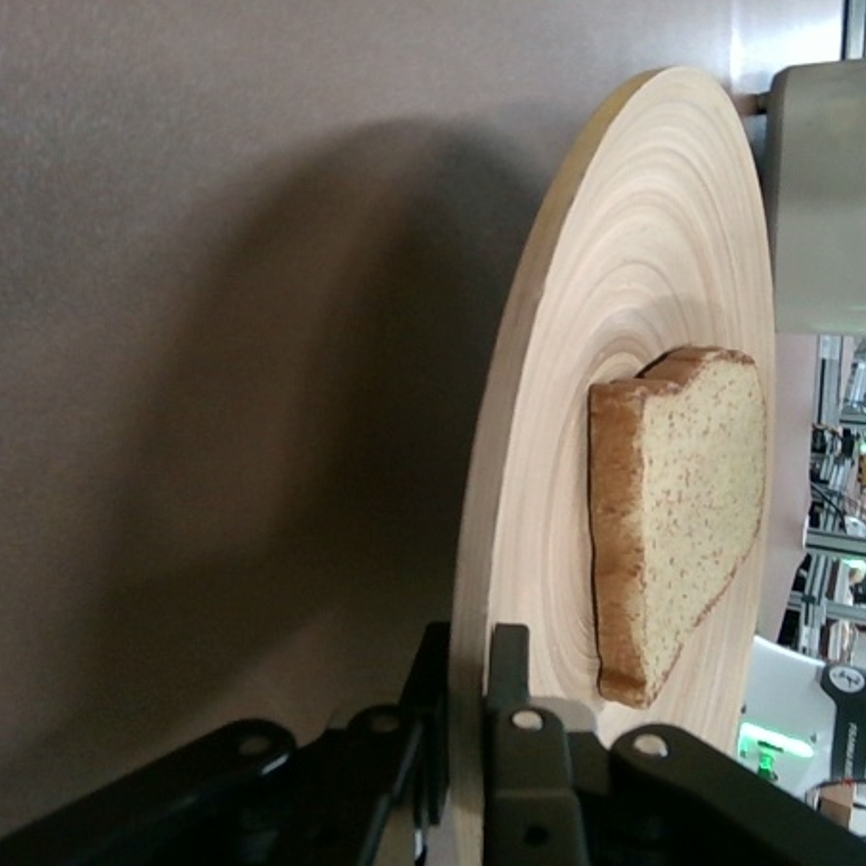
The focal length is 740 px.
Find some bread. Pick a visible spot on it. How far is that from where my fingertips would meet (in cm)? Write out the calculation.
Where the fingertips would meet: at (473, 695), depth ≈ 16.4 cm
Bread: at (677, 431), depth ≈ 25.3 cm
Ahead = object depth − fingertip depth = 25.3 − 16.4 = 8.9 cm
Right of the fingertips ≈ 6.4 cm
Down from the fingertips ≈ -5.7 cm
Distance = √(ahead² + right² + down²) = √(8.9² + 6.4² + (-5.7)²) = 12.4 cm
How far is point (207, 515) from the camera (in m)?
0.16
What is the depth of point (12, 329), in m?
0.12
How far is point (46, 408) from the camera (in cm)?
13.1
